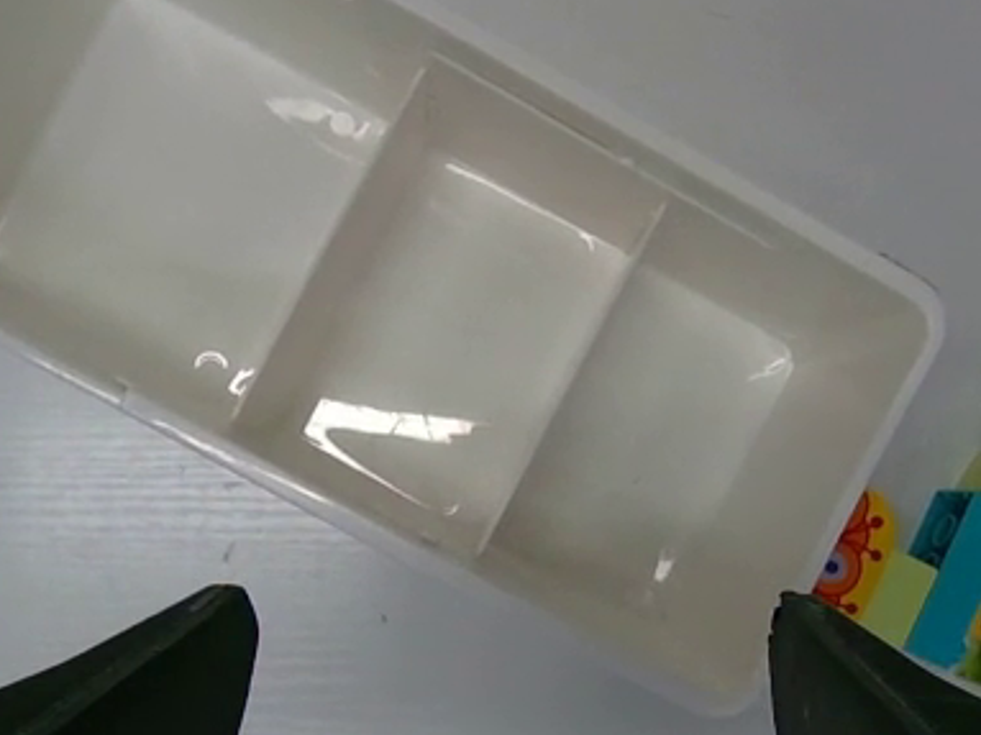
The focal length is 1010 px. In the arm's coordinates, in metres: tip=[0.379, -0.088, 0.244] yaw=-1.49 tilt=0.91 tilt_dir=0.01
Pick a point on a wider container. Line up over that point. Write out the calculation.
Wider container: at (470, 313)
Spot straight below the gripper: (474, 571)
Gap right in the picture ≈ -0.001 m
Gap up in the picture ≈ 0.091 m
Picture right, in the arm's axes = (cos(yaw), sin(yaw)) = (cos(-1.49), sin(-1.49)) = (0.081, -0.997)
Picture up, in the arm's axes = (-sin(yaw), cos(yaw)) = (0.997, 0.081)
Move = gap right * picture right + gap up * picture up = -0.001 * (0.081, -0.997) + 0.091 * (0.997, 0.081) = (0.091, 0.008) m
New position = tip + move = (0.379, -0.088) + (0.091, 0.008) = (0.470, -0.080) m
Length of the move = sqrt(0.091^2 + 0.008^2) = 0.091 m
Lined up already (within 0.02 m)? 0.091 >= 0.02, so no
